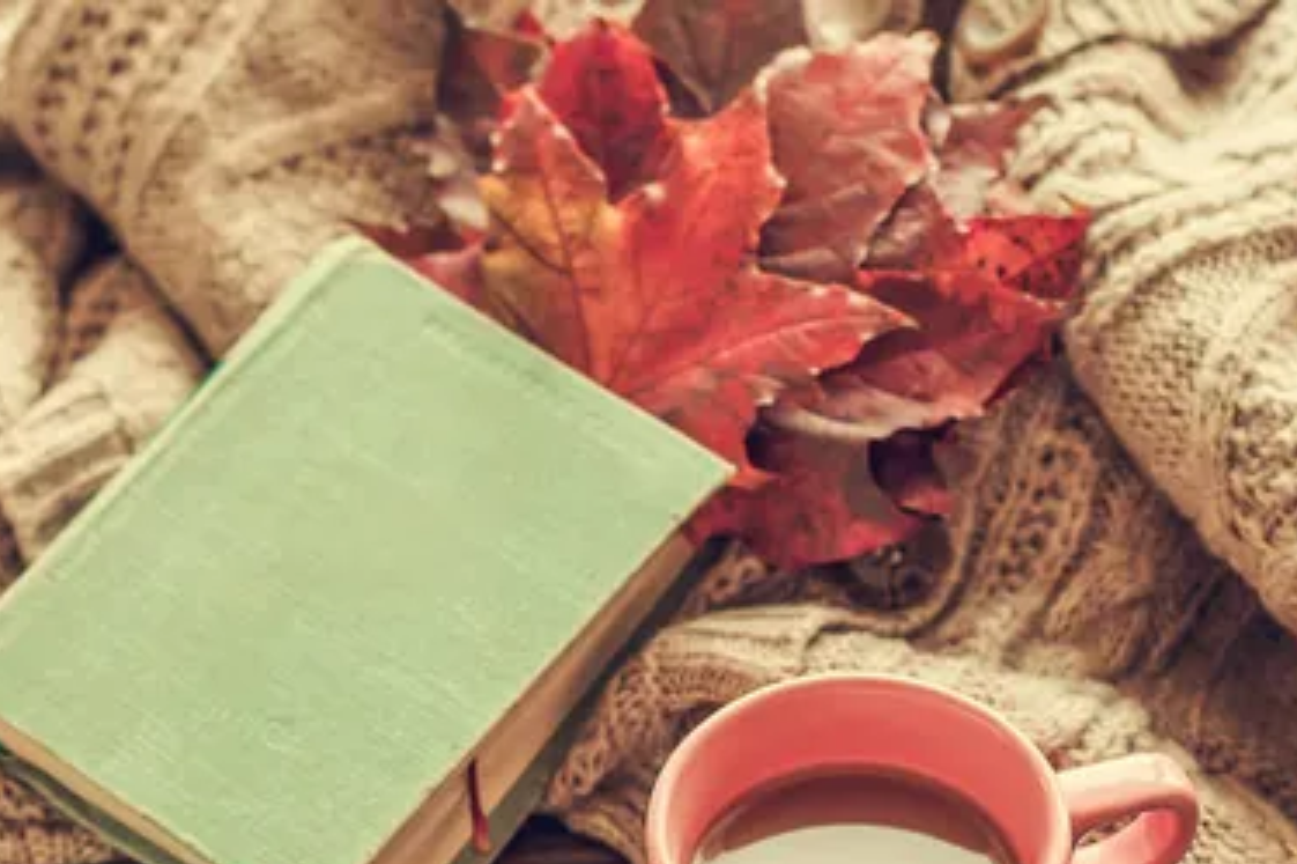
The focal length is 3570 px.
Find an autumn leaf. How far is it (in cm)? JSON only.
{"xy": [660, 272], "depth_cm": 83.1}
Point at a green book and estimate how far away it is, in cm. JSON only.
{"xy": [338, 615], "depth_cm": 81.4}
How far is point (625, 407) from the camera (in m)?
0.826
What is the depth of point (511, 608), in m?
0.813
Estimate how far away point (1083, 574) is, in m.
0.841
